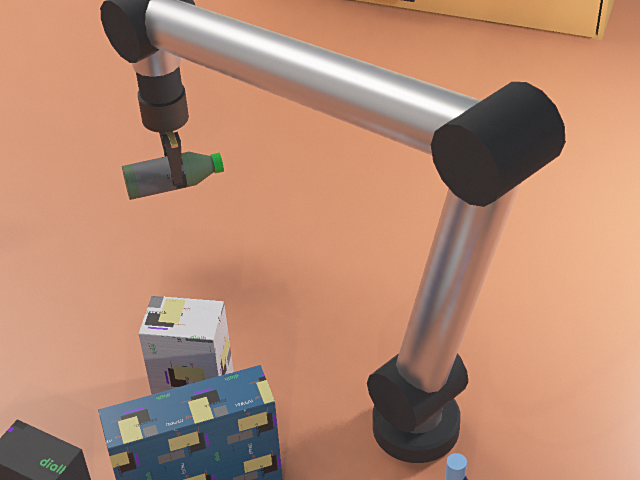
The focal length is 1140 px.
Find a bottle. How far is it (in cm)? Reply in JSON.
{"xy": [161, 174], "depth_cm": 165.1}
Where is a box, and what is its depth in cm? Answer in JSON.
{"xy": [184, 342], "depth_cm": 143.7}
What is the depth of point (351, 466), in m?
1.467
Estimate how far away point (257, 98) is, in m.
2.055
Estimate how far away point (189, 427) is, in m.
1.304
